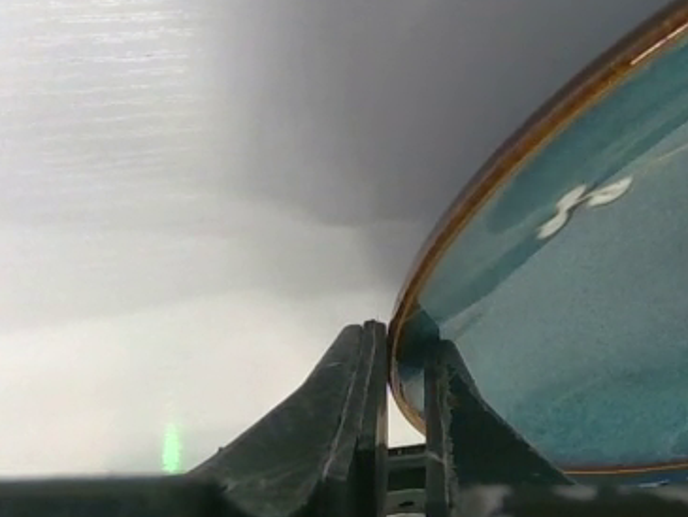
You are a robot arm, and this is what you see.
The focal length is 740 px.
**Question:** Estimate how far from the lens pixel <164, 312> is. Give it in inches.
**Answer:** 7.8 inches

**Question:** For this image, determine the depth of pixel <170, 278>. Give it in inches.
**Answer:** 7.3 inches

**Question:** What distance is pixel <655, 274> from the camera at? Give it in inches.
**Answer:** 6.3 inches

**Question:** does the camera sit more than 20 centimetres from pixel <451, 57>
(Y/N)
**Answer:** N

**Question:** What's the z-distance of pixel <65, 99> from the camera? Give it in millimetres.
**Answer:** 139 millimetres

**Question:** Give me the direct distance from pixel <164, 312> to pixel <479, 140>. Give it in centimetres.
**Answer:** 9.5 centimetres

